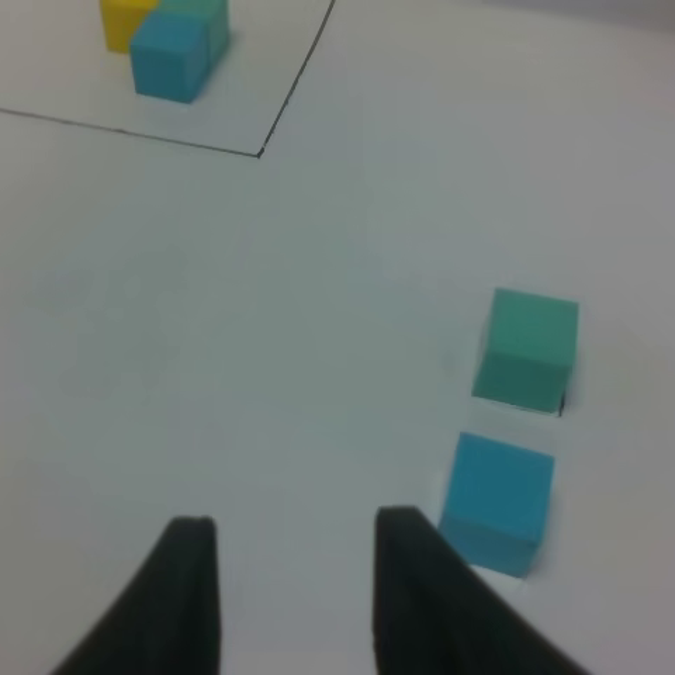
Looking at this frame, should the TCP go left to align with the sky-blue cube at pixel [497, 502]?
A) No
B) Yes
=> A)
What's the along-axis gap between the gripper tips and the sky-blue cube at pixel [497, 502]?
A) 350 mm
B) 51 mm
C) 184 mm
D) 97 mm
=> C)
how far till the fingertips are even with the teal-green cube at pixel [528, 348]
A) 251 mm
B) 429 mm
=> A)
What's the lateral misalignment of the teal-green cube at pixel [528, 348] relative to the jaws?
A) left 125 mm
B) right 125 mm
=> B)
